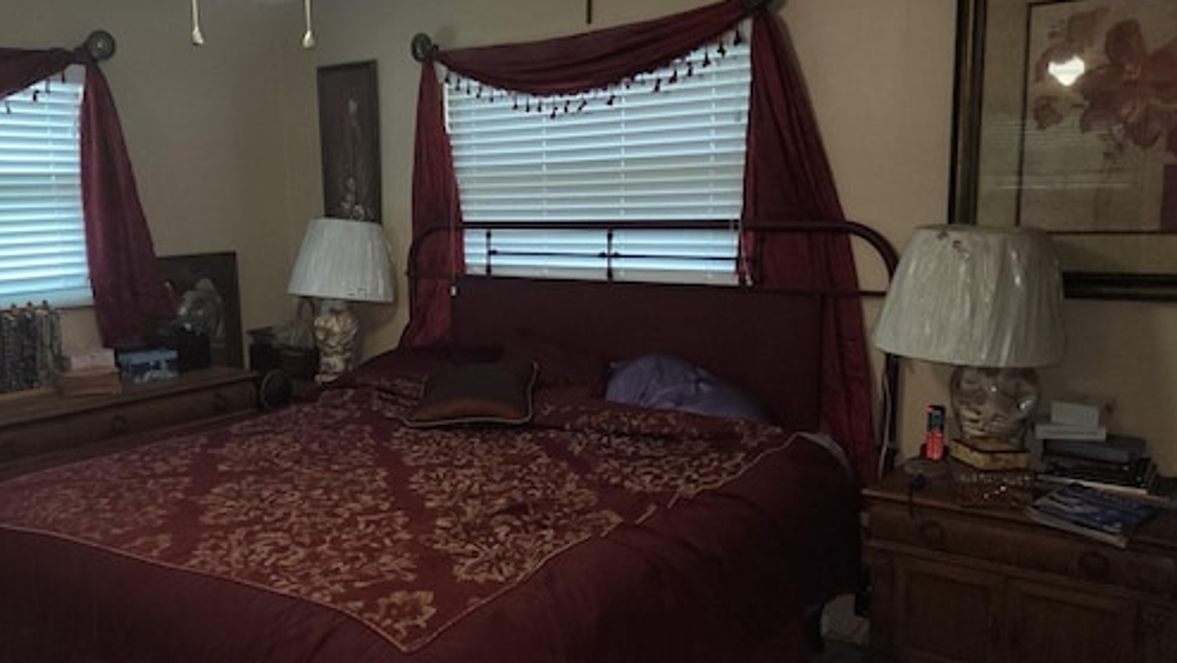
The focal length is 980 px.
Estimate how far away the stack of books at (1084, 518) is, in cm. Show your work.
Opposite edges: (1041, 494), (1143, 523)
Real span ~ 26.3 cm
Span in the image = sqrt((1143 - 1041)**2 + (523 - 494)**2) = 106 px
Depth = focal length * real span / span in the image = 980 * 26.3 / 106 = 243.2 cm
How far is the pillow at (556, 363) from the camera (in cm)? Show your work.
Opposite edges: (503, 349), (606, 384)
Real span ~ 40.1 cm
Span in the image = sqrt((606 - 503)**2 + (384 - 349)**2) = 109 px
Depth = focal length * real span / span in the image = 980 * 40.1 / 109 = 360.5 cm
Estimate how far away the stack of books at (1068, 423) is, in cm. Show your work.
Opposite edges: (1035, 423), (1109, 424)
Real span ~ 20.5 cm
Span in the image = sqrt((1109 - 1035)**2 + (424 - 423)**2) = 74 px
Depth = focal length * real span / span in the image = 980 * 20.5 / 74 = 271.5 cm
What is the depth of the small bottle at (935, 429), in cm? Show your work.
Opposite edges: (938, 404), (933, 462)
Real span ~ 17.2 cm
Span in the image = sqrt((938 - 933)**2 + (462 - 404)**2) = 58 px
Depth = focal length * real span / span in the image = 980 * 17.2 / 58 = 290.6 cm
